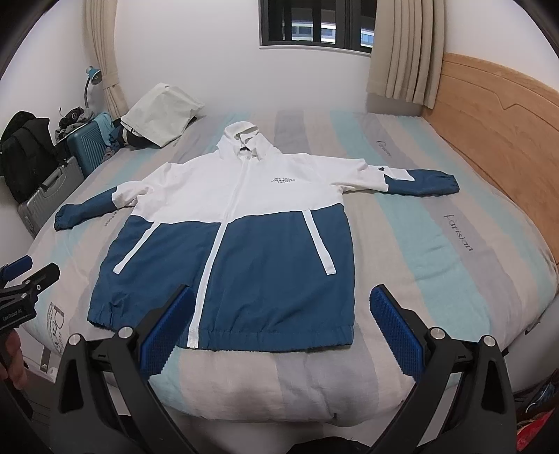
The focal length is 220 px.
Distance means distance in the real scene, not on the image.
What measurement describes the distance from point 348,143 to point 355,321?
2.415 feet

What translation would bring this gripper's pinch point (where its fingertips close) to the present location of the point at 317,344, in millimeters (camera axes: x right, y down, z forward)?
(41, 119, 127)

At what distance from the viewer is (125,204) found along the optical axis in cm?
50.9

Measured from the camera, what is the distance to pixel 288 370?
0.787 feet

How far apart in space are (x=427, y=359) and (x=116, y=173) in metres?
1.06

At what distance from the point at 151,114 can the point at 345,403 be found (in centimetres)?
123.8

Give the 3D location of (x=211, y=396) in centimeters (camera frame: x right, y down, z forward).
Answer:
(-9.8, 22.1, 20.7)

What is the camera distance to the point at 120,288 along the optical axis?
0.30 metres

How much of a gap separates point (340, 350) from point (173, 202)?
50.7 cm

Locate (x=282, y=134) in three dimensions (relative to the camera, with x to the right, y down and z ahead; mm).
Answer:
(-12, -403, 873)

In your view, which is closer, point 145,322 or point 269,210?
point 145,322

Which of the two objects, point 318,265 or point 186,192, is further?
point 186,192

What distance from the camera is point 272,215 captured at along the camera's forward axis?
450 mm

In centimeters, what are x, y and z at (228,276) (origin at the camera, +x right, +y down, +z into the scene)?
(-9.3, 7.9, 33.7)

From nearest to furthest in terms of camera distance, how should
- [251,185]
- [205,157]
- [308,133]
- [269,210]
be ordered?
[269,210] < [251,185] < [205,157] < [308,133]

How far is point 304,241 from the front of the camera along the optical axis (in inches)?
15.63

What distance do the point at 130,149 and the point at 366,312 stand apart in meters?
1.27

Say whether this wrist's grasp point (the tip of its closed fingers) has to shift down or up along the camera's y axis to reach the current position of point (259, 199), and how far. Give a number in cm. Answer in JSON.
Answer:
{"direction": "up", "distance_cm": 10.4}

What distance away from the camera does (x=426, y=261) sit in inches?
14.31

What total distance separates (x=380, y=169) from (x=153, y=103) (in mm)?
1067

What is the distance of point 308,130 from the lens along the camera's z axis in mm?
897

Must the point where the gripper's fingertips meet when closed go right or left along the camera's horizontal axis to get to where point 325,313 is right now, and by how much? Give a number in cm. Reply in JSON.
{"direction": "right", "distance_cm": 5.5}

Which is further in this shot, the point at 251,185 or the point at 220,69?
the point at 220,69

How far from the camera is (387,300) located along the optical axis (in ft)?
0.29

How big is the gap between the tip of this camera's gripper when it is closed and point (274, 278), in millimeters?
214

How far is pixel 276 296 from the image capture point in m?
0.31

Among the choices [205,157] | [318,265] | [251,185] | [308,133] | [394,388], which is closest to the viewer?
[394,388]
